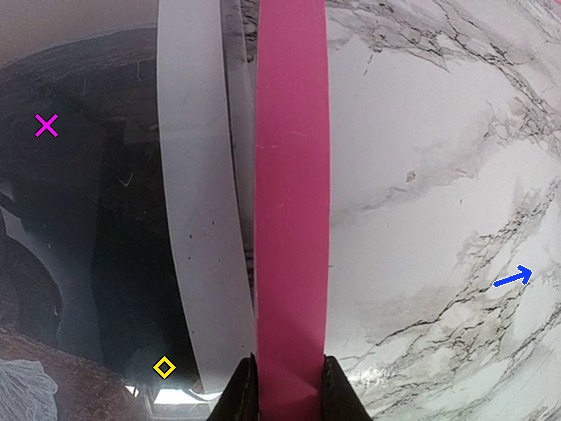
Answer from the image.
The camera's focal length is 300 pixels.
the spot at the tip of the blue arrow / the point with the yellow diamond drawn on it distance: 212 millimeters
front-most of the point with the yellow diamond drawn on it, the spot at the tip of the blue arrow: The point with the yellow diamond drawn on it
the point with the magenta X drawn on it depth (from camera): 86 millimeters
